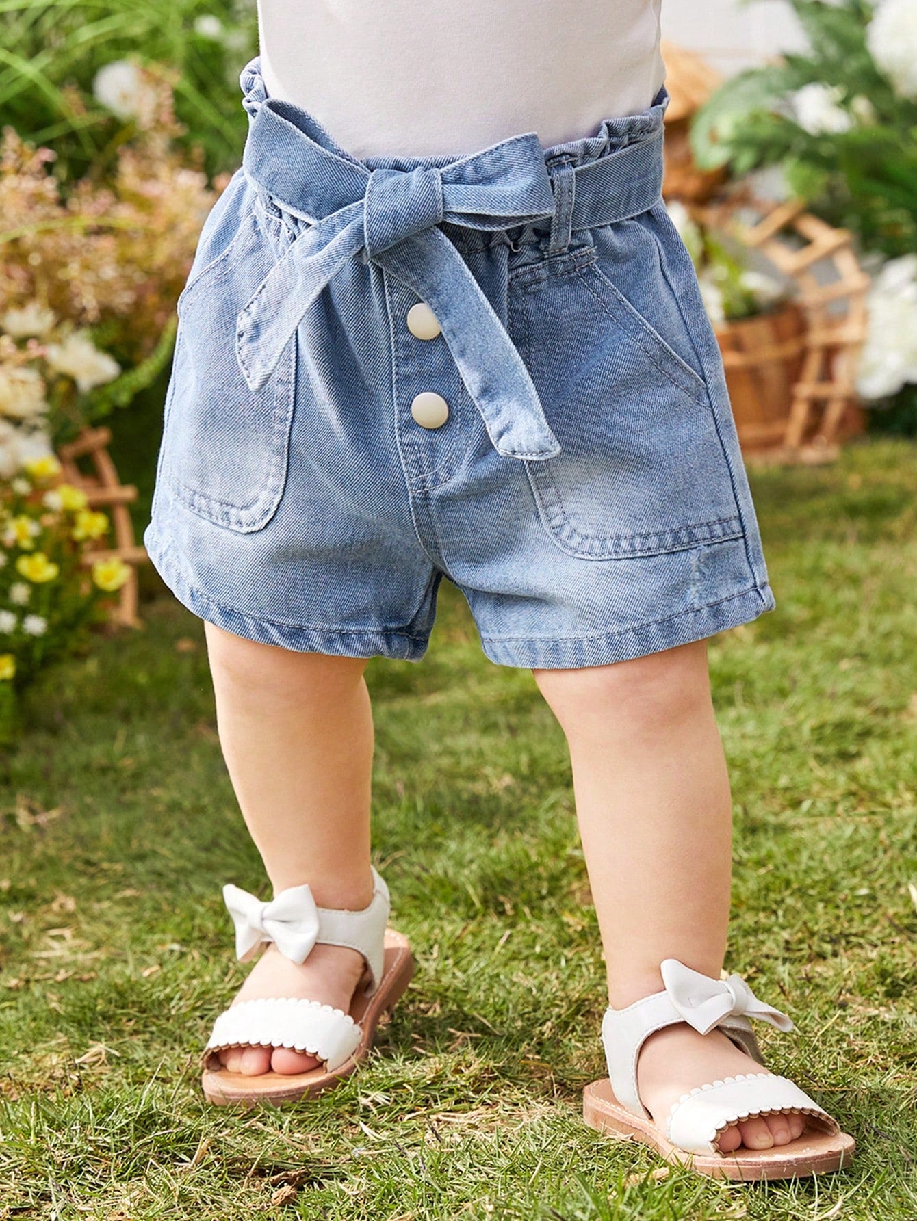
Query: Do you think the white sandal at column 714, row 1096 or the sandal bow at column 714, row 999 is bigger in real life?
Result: white sandal
